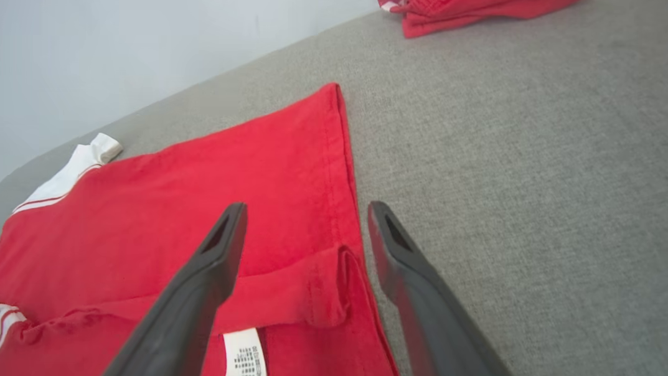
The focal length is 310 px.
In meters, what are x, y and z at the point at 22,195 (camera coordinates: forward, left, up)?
(0.366, 0.407, -0.010)

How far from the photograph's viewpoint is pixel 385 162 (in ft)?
0.661

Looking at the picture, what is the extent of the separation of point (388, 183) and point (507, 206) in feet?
0.210

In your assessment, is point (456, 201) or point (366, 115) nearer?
point (456, 201)

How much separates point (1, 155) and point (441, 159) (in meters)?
0.998

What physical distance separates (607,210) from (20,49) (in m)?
0.819

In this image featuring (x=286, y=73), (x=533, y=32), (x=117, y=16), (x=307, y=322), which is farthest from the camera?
(x=117, y=16)

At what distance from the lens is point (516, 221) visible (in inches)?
6.23

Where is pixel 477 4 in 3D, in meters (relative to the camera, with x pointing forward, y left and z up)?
(0.245, -0.116, 0.148)

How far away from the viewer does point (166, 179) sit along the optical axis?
0.859ft

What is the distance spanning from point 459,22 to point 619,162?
0.169 meters

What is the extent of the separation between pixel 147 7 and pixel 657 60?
617 millimetres

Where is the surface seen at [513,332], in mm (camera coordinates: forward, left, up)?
(134, -76, -61)

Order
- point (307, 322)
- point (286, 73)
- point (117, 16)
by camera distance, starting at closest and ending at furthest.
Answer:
1. point (307, 322)
2. point (286, 73)
3. point (117, 16)

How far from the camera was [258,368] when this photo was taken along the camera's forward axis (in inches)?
6.00

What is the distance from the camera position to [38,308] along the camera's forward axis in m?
0.225

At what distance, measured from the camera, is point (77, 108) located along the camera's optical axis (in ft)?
1.944

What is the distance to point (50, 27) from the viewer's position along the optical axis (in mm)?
471

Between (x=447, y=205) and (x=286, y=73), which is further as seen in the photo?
(x=286, y=73)

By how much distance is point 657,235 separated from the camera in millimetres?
136

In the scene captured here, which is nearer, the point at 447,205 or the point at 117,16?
the point at 447,205

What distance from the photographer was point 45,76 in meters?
0.535

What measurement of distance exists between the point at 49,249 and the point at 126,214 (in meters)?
0.091
